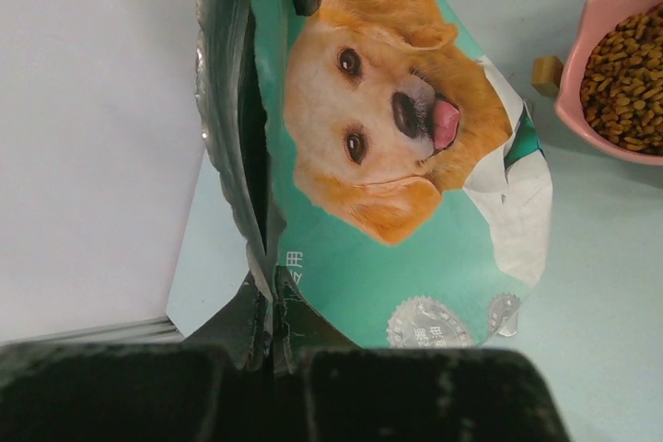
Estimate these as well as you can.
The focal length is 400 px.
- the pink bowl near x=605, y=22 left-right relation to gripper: right
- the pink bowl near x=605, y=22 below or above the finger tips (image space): above
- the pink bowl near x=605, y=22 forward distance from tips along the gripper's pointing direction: 20.7 centimetres
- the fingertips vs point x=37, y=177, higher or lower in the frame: lower
